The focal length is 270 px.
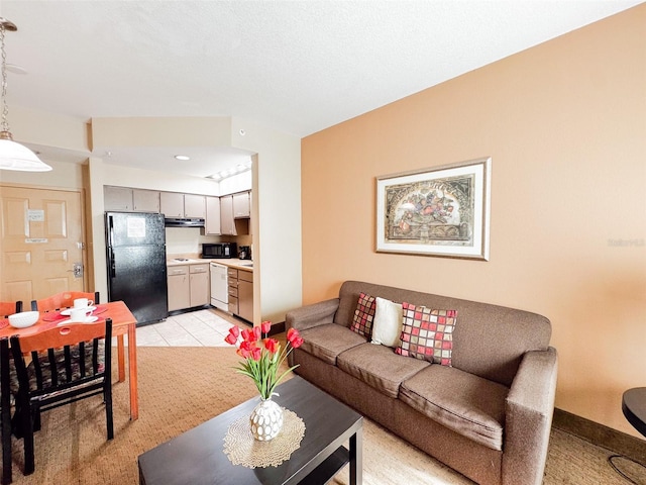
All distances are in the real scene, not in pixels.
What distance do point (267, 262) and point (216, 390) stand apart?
1.52m

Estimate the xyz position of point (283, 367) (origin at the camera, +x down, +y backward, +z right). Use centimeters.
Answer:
(127, -273, -40)

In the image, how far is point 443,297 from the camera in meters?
2.29

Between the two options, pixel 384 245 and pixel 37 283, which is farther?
pixel 37 283

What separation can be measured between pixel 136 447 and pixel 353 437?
4.75 feet

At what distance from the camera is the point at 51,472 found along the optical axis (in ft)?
5.09

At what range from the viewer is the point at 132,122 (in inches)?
121

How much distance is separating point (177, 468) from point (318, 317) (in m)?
1.78

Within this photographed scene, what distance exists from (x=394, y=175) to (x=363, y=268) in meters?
1.05

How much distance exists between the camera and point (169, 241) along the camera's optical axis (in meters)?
4.83

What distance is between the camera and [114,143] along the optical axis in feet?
10.1

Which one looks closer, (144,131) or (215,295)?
(144,131)

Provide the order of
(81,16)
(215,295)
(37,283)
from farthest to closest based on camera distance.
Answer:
(215,295) > (37,283) > (81,16)

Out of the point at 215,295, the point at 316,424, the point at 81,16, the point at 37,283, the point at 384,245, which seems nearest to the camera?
the point at 316,424

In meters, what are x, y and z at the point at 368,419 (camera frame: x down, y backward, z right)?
(1.34, -2.03, 0.35)

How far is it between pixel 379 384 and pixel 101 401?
2248 millimetres

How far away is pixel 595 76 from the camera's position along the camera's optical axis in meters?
1.69

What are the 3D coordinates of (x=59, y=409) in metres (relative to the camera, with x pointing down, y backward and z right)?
(1.31, -2.10, -2.07)

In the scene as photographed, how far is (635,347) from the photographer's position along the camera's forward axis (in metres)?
1.60

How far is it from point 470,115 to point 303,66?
1.41m

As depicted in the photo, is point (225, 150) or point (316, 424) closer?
point (316, 424)

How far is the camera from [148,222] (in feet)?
12.9

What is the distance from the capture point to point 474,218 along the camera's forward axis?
218cm
